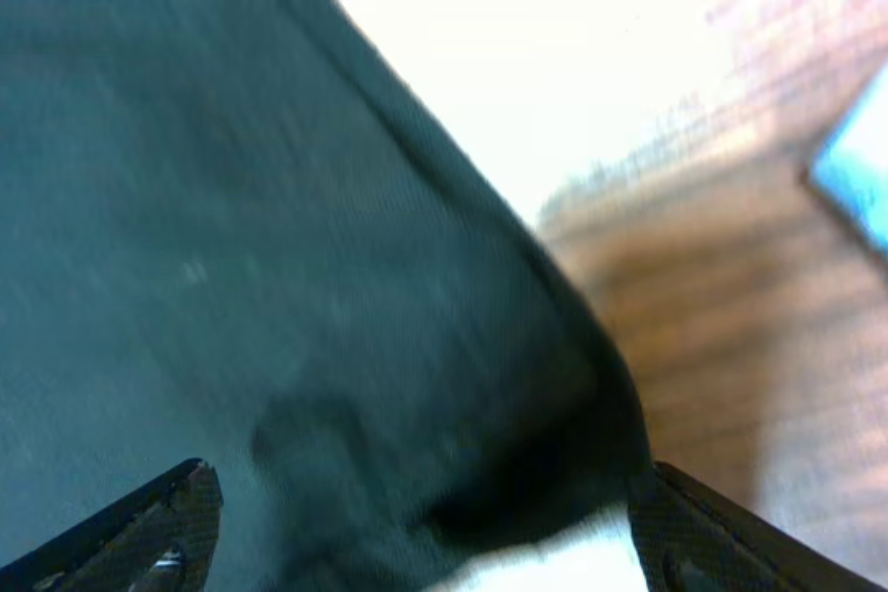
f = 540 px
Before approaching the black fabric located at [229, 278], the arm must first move four centimetres to the left and three centimetres up.
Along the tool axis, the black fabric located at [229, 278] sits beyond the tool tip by four centimetres.
